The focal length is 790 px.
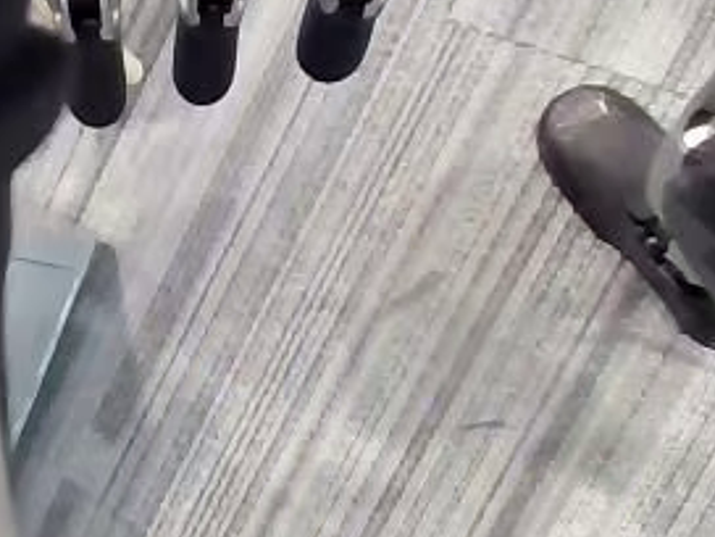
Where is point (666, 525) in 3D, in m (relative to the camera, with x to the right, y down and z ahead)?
(0.189, 0.160, 0.583)

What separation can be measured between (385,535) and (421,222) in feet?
0.75

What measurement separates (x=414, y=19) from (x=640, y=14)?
15.2cm

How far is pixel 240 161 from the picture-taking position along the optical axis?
2.126 ft

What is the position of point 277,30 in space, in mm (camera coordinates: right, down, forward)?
(-65, -198, 644)

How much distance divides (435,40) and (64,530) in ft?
1.68

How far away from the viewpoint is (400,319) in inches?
24.29

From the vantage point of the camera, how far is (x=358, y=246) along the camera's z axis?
62.5cm

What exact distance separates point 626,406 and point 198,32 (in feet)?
1.61

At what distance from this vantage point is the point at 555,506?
0.59 metres

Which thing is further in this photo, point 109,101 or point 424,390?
point 424,390

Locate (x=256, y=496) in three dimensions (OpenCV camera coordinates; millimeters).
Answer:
(-81, 177, 637)

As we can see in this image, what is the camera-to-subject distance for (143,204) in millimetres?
668

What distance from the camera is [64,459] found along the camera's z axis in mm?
676

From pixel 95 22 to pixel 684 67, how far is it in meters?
0.53

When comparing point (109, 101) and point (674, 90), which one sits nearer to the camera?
point (109, 101)

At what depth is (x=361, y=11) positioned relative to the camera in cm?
15.8

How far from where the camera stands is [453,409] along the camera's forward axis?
1.996 ft

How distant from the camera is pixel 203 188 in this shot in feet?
2.15

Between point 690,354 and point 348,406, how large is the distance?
8.98 inches
